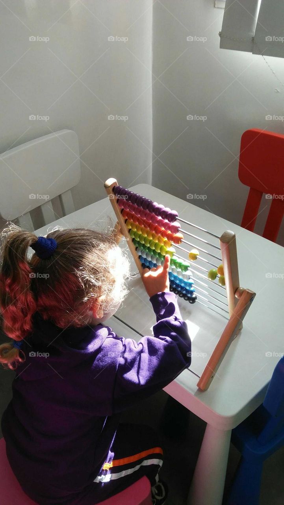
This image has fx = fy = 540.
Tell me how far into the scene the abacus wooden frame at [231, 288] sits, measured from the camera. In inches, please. 36.1
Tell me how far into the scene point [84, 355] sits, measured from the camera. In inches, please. 35.1
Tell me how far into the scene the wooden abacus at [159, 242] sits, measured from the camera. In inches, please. 41.5
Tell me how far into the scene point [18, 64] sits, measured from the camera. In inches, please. 51.4
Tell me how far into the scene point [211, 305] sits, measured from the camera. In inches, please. 43.2
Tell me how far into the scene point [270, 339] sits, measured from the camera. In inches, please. 39.8
